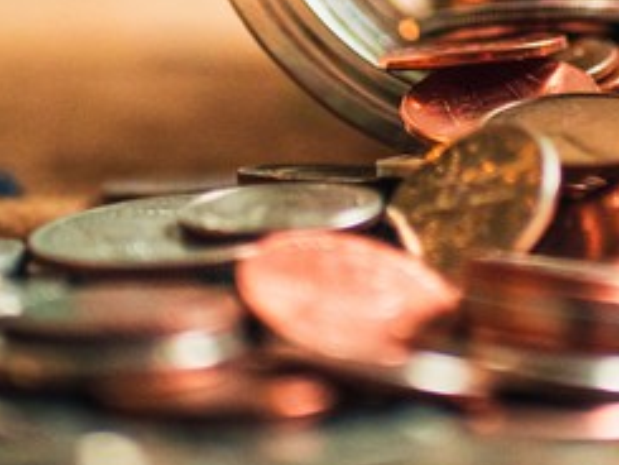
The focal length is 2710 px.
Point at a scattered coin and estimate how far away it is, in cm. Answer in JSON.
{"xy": [130, 241], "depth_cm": 24.9}
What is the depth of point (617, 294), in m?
0.223
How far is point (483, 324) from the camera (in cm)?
22.7
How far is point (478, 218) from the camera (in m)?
0.246
